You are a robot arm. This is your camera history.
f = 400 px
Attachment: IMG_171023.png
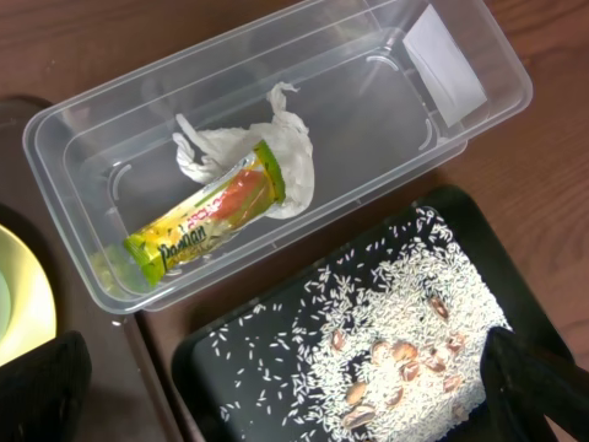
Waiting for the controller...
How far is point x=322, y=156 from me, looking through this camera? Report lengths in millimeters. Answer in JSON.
{"answer_mm": 359}

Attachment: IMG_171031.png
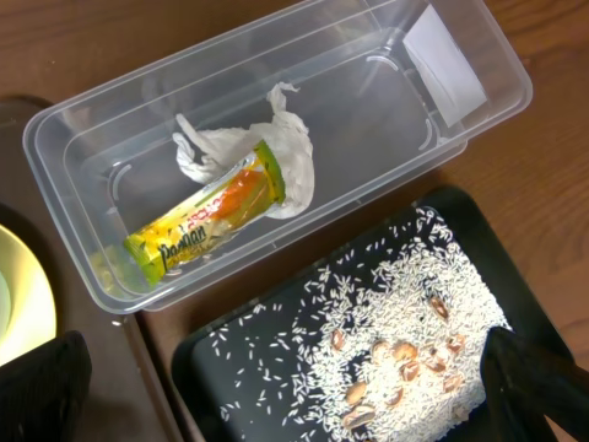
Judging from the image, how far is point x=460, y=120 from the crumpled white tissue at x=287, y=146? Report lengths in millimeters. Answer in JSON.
{"answer_mm": 158}

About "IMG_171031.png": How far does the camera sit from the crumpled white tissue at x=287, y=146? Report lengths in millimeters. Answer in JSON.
{"answer_mm": 311}

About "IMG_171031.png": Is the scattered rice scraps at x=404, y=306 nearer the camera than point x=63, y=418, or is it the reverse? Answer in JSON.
{"answer": "point x=63, y=418"}

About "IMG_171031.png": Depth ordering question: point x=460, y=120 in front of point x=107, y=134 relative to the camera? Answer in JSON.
{"answer": false}

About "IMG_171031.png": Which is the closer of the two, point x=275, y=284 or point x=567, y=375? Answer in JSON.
{"answer": "point x=567, y=375"}

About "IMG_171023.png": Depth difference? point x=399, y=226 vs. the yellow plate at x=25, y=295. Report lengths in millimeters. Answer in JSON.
{"answer_mm": 69}

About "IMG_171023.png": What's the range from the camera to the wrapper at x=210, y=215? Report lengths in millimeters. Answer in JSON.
{"answer_mm": 304}

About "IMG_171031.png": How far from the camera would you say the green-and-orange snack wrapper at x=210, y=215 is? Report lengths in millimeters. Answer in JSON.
{"answer_mm": 304}

